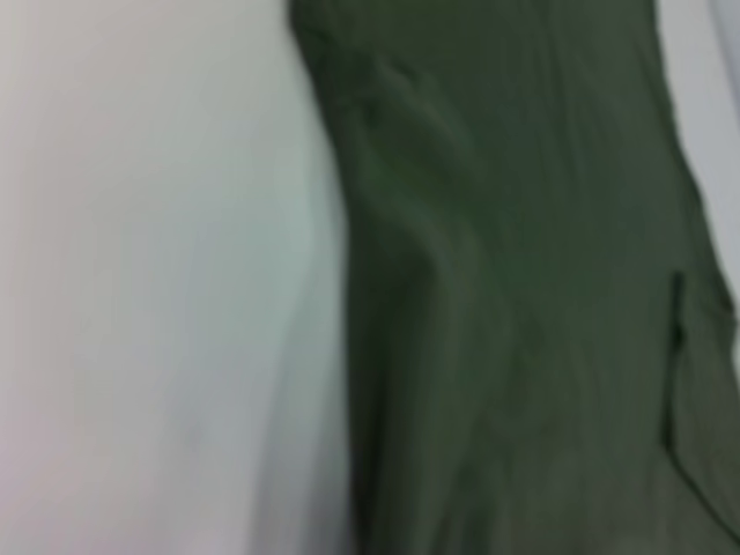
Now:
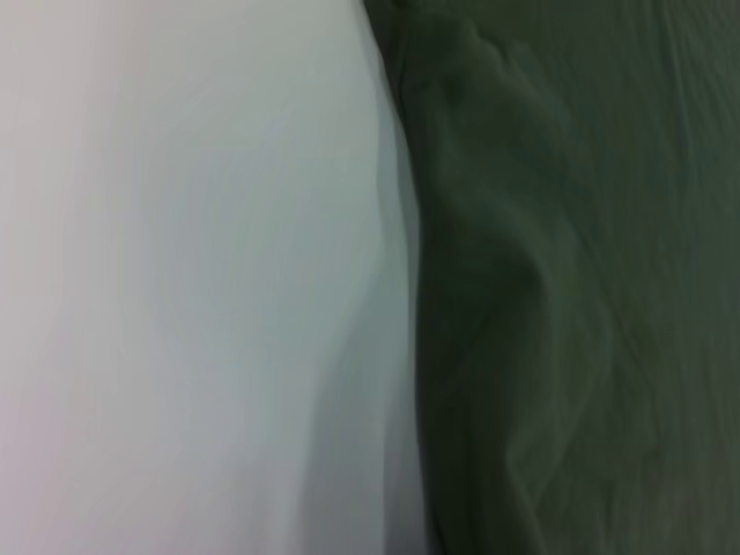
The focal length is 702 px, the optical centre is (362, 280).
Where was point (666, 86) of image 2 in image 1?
[562, 114]
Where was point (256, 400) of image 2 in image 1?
[213, 358]
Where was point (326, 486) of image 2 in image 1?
[270, 430]
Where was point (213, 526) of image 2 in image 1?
[179, 455]
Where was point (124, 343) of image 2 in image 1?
[108, 306]
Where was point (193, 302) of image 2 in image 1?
[163, 276]
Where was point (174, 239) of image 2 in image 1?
[146, 225]
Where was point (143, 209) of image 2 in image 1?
[122, 200]
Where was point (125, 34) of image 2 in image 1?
[106, 56]
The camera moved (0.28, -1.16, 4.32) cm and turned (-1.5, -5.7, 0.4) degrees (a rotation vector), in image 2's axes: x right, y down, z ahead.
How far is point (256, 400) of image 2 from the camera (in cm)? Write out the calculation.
Match in image 1: (213, 358)
Lens distortion: small
Corrected for the turn = (213, 358) rotated by (1.5, 5.7, -0.4) degrees = (285, 339)
Parallax in y = 339 - 400 = -61 px
Pixels from centre = 339 - 280 = 59 px
Depth = (focal length · move down - pixels from centre · move ahead) / parallax = (702 · (-1.16) - 59 · 4.32) / (-61) = (-814.32 - 254.88) / (-61) = -1069.2 / (-61) = 17.5 cm
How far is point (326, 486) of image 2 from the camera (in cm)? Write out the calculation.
Match in image 1: (270, 430)
Lens distortion: small
Corrected for the turn = (270, 430) rotated by (1.5, 5.7, -0.4) degrees = (342, 410)
Parallax in y = 410 - 486 = -76 px
Pixels from centre = 410 - 280 = 130 px
Depth = (focal length · move down - pixels from centre · move ahead) / parallax = (702 · (-1.16) - 130 · 4.32) / (-76) = (-814.32 - 561.6) / (-76) = -1375.92 / (-76) = 18.1 cm
